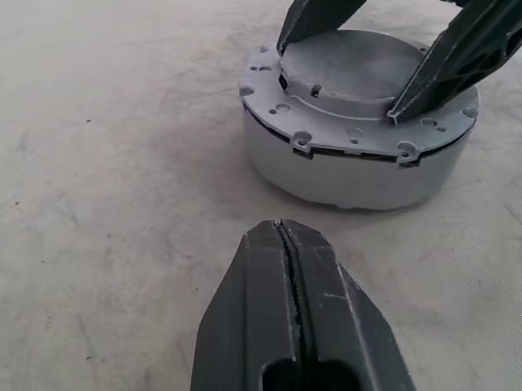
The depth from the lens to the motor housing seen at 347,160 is 13 cm.
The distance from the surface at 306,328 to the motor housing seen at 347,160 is 8 cm.
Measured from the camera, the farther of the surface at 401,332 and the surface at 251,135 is the surface at 251,135.
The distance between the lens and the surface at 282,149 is 14 cm.
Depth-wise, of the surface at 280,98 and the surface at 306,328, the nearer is the surface at 306,328.
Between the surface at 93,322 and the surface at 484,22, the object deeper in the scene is the surface at 484,22.
